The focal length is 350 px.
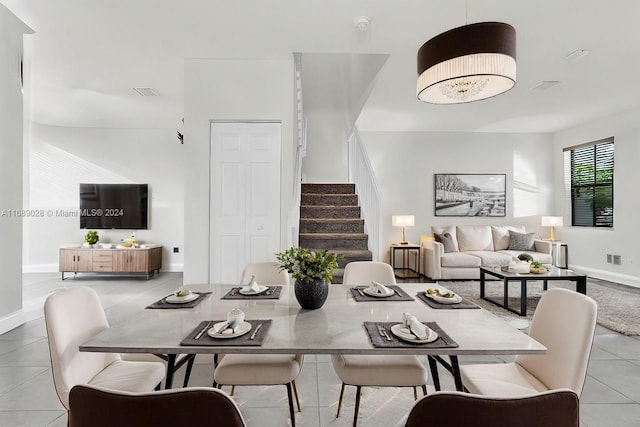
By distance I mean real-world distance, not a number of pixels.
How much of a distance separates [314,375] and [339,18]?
2.96m

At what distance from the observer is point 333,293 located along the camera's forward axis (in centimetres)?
215

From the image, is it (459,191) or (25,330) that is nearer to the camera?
(25,330)

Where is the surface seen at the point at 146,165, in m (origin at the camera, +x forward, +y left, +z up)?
(6.82, 3.36, 0.93)

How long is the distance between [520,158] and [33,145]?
9545 millimetres

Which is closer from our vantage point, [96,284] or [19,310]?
[19,310]

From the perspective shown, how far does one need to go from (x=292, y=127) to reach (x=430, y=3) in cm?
183

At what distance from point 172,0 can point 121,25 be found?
756 millimetres

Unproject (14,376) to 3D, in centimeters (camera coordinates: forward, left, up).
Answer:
(251, 218, -116)

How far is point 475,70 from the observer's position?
1714 mm

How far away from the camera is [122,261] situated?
612cm

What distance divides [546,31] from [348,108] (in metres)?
4.66

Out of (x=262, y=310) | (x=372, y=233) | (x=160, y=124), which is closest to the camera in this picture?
(x=262, y=310)

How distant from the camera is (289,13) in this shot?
120 inches

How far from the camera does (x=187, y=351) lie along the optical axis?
4.22 ft

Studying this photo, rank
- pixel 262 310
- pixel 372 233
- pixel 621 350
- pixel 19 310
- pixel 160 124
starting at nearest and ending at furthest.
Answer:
1. pixel 262 310
2. pixel 621 350
3. pixel 19 310
4. pixel 372 233
5. pixel 160 124

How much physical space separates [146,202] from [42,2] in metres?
4.24

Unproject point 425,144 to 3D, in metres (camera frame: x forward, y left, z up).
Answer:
(7.17, -2.15, 1.41)

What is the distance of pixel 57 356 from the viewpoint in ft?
4.65

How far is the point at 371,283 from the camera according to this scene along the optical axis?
2338 millimetres

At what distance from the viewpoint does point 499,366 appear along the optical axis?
5.78ft

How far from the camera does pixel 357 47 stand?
3.61 m

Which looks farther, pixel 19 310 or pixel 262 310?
pixel 19 310
